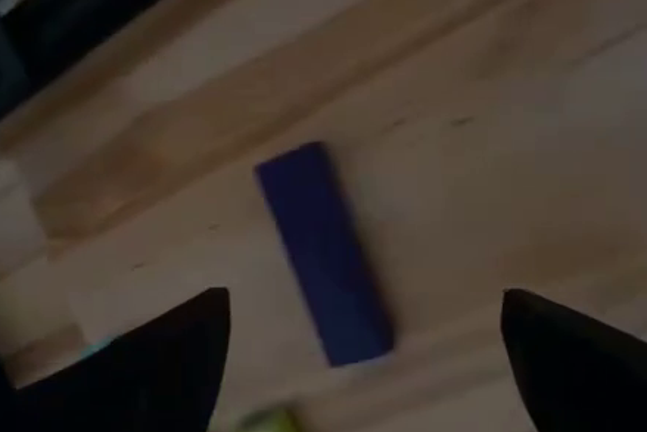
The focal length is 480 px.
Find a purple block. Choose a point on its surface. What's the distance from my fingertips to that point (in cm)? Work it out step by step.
Where the fingertips would meet: pixel (370, 315), depth ~ 11.0 cm
Purple block: pixel (323, 249), depth ~ 15.5 cm
Forward = object depth - fingertip depth = 15.5 - 11.0 = 4.5 cm
Right of the fingertips ~ -1.1 cm
Down from the fingertips ~ -1.3 cm
Distance = sqrt(forward**2 + right**2 + down**2) = sqrt(4.5**2 + (-1.1)**2 + (-1.3)**2) = 4.8 cm
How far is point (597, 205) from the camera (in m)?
0.142
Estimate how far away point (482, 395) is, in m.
0.160
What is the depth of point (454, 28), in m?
0.145
